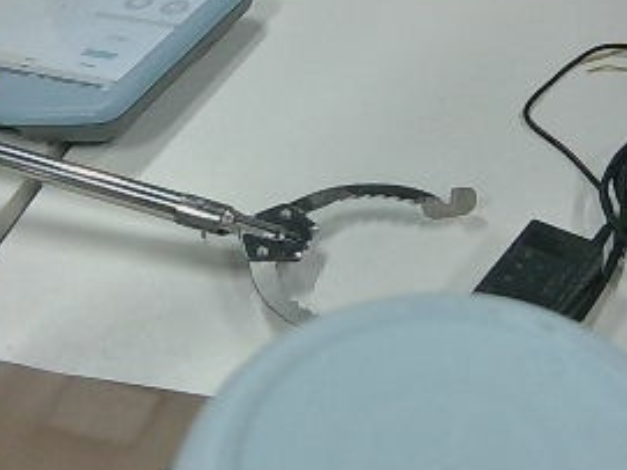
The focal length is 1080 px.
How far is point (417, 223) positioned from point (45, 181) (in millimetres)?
239

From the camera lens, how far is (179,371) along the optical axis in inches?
23.50

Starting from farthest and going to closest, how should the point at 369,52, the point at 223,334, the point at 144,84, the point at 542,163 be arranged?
the point at 369,52 → the point at 144,84 → the point at 542,163 → the point at 223,334

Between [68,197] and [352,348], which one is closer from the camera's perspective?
[352,348]

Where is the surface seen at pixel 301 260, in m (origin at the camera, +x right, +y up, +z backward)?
(-0.007, -0.015, -0.650)

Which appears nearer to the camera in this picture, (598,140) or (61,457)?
(61,457)

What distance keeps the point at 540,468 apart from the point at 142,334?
52.0 cm

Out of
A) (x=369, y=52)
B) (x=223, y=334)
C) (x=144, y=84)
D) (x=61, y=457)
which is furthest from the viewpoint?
(x=369, y=52)

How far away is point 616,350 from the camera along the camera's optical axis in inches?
5.13

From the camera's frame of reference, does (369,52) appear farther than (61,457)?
Yes

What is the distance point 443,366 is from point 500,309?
0.012 m

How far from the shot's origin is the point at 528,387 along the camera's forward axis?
0.125 metres

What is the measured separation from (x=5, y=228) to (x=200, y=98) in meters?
0.169

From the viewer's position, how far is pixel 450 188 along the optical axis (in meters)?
0.685

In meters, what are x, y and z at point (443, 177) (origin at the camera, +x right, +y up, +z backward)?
(0.084, 0.037, -0.694)

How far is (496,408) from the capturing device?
0.401 feet

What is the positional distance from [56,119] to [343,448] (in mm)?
642

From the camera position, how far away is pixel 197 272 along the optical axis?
2.141 feet

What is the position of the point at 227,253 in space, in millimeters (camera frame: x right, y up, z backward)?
(-52, -11, -662)

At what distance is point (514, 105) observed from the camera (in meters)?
0.744

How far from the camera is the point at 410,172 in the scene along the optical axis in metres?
0.701

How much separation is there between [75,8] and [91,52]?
7.8cm

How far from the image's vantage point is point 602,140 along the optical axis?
705 mm
